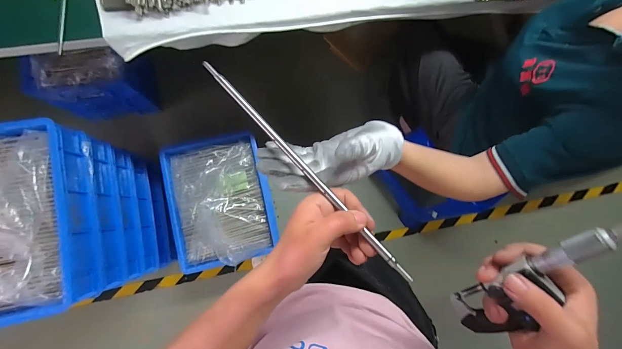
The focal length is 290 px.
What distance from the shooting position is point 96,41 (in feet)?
1.744

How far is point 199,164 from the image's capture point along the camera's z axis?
3.064 ft

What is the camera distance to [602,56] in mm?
409

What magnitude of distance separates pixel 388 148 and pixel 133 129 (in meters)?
1.200

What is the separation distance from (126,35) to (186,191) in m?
0.509

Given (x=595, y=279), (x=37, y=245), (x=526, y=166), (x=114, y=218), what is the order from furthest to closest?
(x=595, y=279) > (x=114, y=218) > (x=37, y=245) > (x=526, y=166)

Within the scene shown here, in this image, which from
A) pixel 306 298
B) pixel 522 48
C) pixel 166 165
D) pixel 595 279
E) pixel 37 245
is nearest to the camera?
pixel 306 298

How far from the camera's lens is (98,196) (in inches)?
29.33

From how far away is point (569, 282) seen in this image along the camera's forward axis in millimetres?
237

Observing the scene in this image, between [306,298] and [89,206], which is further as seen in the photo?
[89,206]

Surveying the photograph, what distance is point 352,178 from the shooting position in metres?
0.295

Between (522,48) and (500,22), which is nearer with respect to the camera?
(522,48)

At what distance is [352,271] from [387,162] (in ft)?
0.609

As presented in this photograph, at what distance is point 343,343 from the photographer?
11.88 inches

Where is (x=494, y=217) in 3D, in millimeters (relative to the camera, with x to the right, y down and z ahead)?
(813, 192, 1295)

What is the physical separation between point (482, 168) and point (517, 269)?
20.0 cm

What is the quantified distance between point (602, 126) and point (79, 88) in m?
1.241

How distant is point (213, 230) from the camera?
898 mm

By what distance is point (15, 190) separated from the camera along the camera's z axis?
564 millimetres

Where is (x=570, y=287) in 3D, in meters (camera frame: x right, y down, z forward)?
(0.209, 0.091, 0.236)

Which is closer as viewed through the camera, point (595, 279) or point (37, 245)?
point (37, 245)

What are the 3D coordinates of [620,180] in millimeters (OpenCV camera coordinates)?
(1339, 27, 1265)

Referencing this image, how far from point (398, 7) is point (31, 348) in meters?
1.645
